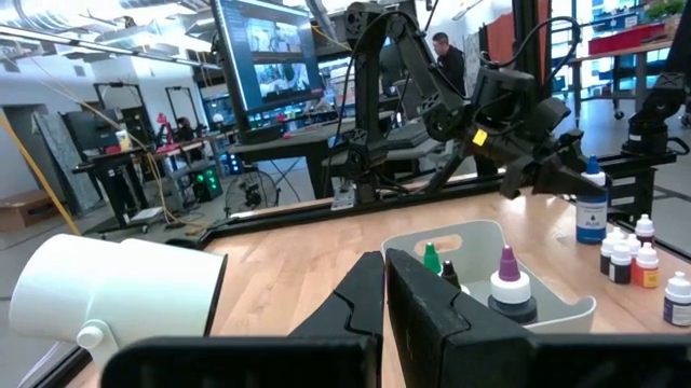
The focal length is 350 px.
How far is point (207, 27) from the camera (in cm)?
465.5
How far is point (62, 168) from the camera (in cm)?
378.0
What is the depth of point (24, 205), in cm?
413.2
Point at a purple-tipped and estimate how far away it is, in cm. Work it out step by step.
Pixel: (510, 274)
Edge pixels: (509, 247), (509, 280)
Apparent span = 280 - 247 = 33 px
Actual span ≈ 2.5 cm
Distance from the camera = focal length · actual span / apparent span = 350 · 2.5 / 33 = 26.5 cm
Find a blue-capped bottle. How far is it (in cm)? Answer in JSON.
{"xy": [591, 205], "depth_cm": 46.5}
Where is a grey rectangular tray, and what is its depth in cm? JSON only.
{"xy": [553, 322], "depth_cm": 23.8}
